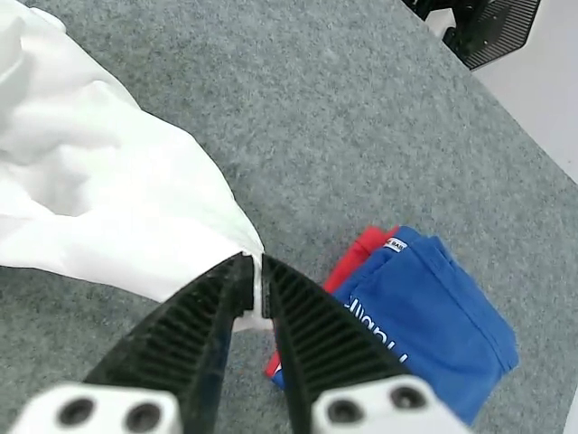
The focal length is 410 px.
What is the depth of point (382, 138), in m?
0.416
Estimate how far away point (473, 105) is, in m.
0.474
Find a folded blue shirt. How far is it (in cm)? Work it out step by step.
Pixel: (433, 316)
Endpoints: (356, 239), (502, 377)
Size in the image = sqrt((502 - 356)**2 + (377 - 239)**2) = 201 px
Real size ~ 17.9 cm
Depth = focal length * real size / size in the image = 410 * 17.9 / 201 = 36.5 cm
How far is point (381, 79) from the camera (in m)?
0.423
